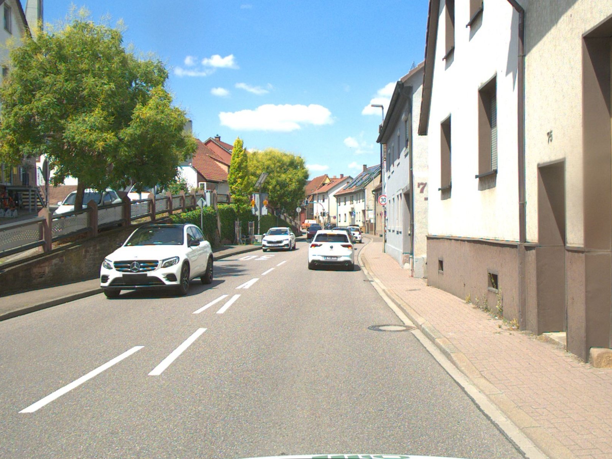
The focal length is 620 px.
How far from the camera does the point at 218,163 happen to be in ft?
233

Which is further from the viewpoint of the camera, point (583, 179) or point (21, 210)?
point (21, 210)

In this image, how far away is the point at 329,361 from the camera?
7224mm

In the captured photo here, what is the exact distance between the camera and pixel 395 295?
14.1 meters

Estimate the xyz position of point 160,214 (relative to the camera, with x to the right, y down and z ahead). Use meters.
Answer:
(-6.37, -0.65, 27.30)

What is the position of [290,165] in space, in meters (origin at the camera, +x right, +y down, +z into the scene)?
(-1.59, -6.29, 63.39)

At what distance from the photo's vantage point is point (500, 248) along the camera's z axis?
981cm

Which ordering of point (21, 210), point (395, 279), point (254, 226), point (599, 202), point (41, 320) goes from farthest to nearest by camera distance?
point (254, 226), point (21, 210), point (395, 279), point (41, 320), point (599, 202)

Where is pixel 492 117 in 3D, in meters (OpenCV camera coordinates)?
(3.36, -1.93, 11.04)

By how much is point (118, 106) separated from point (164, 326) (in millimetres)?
9791

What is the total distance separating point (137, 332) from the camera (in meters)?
9.23

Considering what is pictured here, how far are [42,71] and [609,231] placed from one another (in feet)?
52.6

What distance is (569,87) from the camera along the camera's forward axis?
7092mm

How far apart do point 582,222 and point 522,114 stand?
90.3 inches

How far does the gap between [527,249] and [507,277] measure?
1.11m

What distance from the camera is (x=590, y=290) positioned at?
21.7 ft

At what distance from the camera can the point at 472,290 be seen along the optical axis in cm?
1153

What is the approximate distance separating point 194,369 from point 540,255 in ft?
15.2

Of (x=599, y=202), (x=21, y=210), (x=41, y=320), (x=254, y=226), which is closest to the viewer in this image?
(x=599, y=202)

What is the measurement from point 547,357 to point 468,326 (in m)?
2.31

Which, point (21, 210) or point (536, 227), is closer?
point (536, 227)

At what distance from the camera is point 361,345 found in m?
8.32

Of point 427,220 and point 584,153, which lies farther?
point 427,220
